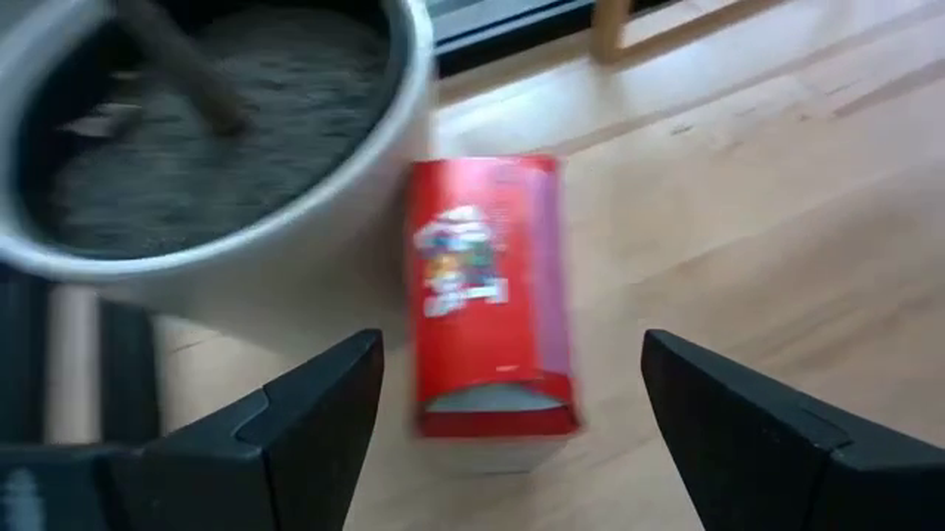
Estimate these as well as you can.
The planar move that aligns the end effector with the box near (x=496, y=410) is 0.6 centimeters left and 0.6 centimeters down.
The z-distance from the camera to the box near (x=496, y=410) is 9.9 centimeters.
